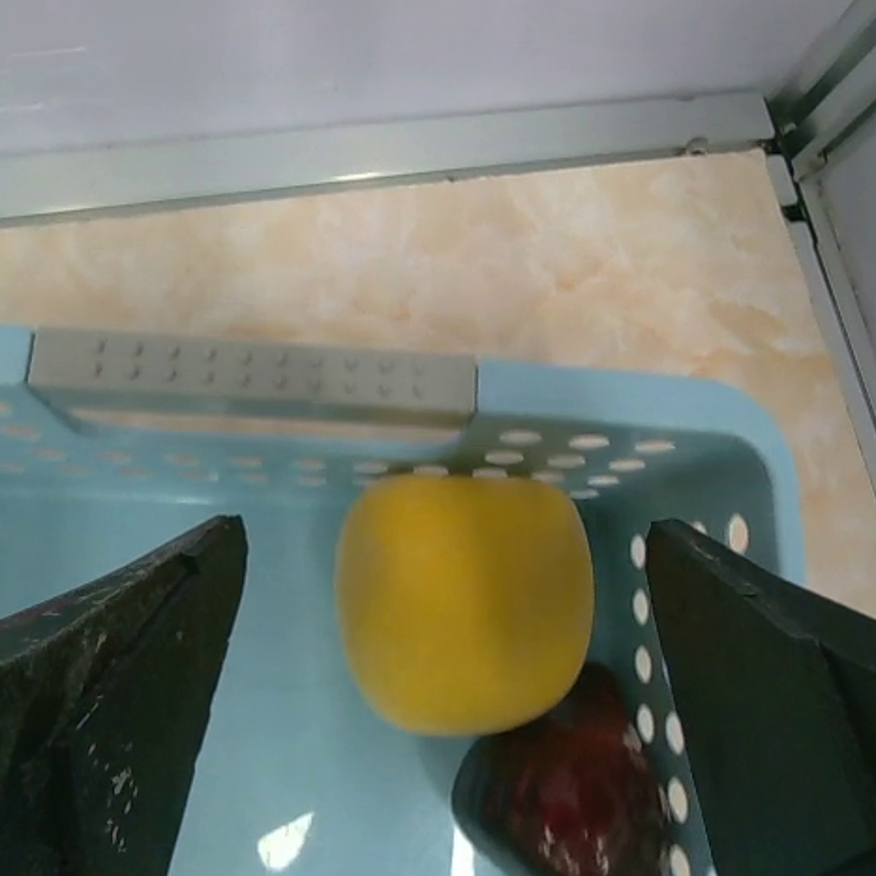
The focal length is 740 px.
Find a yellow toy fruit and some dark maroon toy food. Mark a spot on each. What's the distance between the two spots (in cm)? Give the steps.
Yellow toy fruit: pixel (462, 573), depth ≈ 15.4 cm
Dark maroon toy food: pixel (554, 796), depth ≈ 16.0 cm
Offset across the image ≈ 5.4 cm
Depth offset = 16.0 − 15.4 = 0.6 cm
Distance = √(offset across the image² + depth offset²) = √(5.4² + 0.6²) = 5.4 cm
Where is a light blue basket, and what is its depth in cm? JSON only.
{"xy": [4, 498], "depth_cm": 19.4}
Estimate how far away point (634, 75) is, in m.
0.272
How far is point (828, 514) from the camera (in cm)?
24.0
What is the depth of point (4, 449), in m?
0.163
